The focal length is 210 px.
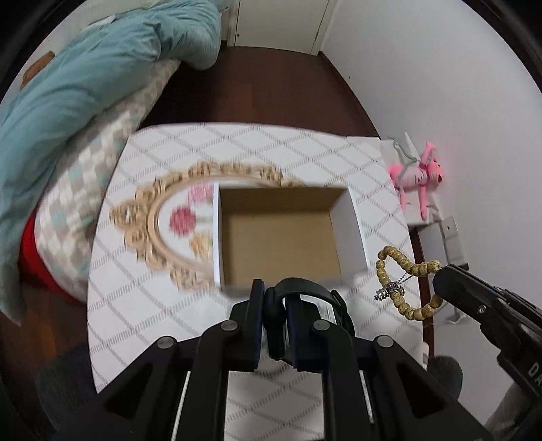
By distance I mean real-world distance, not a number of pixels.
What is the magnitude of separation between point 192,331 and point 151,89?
60.7cm

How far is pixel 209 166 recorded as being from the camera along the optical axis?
325mm

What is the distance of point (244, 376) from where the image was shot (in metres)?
0.221

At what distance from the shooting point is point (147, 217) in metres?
0.275

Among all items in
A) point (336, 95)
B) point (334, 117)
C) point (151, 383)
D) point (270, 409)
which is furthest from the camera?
point (336, 95)

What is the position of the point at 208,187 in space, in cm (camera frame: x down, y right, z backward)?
(-6.8, -10.1, -31.1)

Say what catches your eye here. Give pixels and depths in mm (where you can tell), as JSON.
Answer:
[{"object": "patterned table", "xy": [135, 305], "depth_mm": 226}, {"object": "open cardboard box", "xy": [352, 227], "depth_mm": 263}, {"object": "beaded bracelet", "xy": [396, 286]}, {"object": "black band", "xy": [297, 283]}]

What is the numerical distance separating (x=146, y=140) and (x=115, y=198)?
5.31 inches

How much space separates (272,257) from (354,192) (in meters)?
0.198

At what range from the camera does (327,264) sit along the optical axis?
0.968 ft

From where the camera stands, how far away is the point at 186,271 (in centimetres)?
25.9

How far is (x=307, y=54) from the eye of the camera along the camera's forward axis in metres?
1.573

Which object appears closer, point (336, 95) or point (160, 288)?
point (160, 288)

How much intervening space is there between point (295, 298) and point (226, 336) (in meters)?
0.049

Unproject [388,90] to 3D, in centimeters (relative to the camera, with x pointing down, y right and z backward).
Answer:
(-79.2, 65.2, -84.6)

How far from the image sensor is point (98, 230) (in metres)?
0.249

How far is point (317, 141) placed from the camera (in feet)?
1.280

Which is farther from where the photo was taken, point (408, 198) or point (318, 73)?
point (318, 73)
